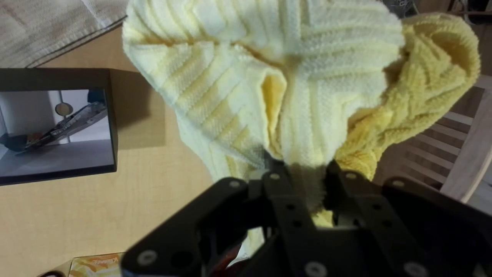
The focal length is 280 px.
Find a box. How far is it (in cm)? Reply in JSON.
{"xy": [59, 137], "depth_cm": 43.7}
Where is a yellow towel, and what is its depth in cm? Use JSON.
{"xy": [272, 102], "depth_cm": 14.1}
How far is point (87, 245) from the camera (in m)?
0.535
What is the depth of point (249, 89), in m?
0.142
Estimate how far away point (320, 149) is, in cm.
14.0
